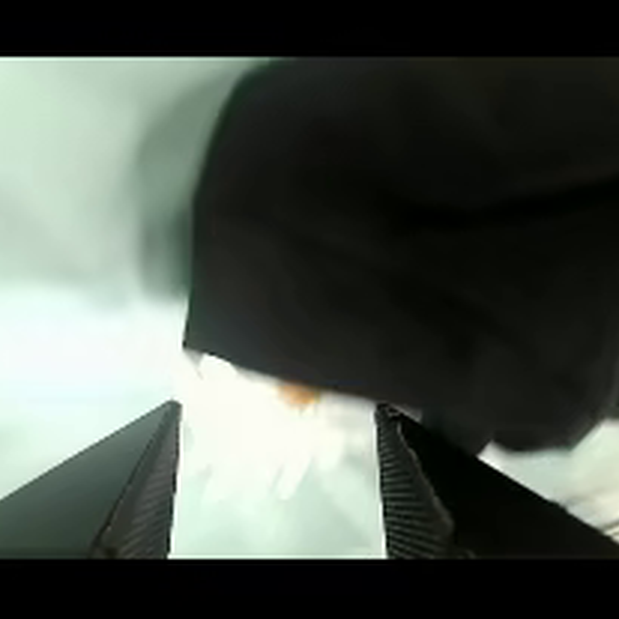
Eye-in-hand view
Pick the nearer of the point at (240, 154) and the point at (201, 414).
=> the point at (240, 154)
